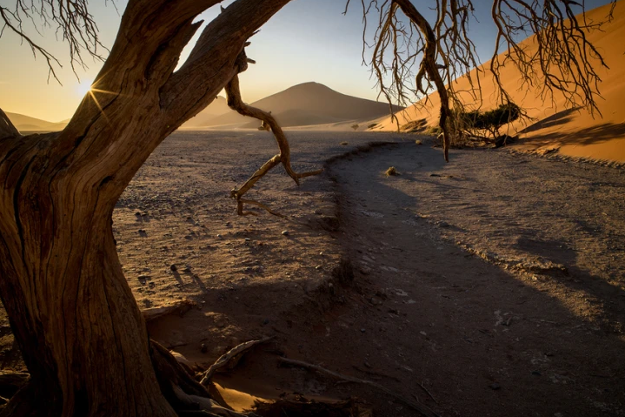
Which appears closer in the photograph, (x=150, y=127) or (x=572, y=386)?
(x=150, y=127)

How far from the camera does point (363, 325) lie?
3618 mm

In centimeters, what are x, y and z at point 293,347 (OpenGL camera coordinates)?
(-16, -117, -301)

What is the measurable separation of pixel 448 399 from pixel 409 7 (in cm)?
305

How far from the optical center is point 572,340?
3458 mm

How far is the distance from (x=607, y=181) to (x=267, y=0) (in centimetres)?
994

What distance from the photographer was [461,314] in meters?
4.00

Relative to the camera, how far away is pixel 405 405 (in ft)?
8.61

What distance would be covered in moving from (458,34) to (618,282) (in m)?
3.53

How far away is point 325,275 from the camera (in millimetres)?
3999

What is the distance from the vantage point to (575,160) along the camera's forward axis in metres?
11.2

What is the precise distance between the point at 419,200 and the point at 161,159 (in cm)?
900

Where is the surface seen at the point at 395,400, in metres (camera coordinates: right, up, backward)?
(0.62, -1.43, -2.66)

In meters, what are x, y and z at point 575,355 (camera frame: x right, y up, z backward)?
(2.43, -1.36, -3.28)

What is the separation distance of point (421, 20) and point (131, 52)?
7.09 feet

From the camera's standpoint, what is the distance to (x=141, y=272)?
3.86 meters

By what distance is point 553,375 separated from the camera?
3085 millimetres

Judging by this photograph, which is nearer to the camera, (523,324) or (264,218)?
(523,324)

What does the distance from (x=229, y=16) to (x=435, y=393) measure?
3.03 meters

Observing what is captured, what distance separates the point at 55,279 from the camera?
1526 mm

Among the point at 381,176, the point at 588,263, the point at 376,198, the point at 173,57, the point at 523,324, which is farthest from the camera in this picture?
the point at 381,176

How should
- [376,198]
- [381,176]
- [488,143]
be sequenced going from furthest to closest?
[488,143], [381,176], [376,198]
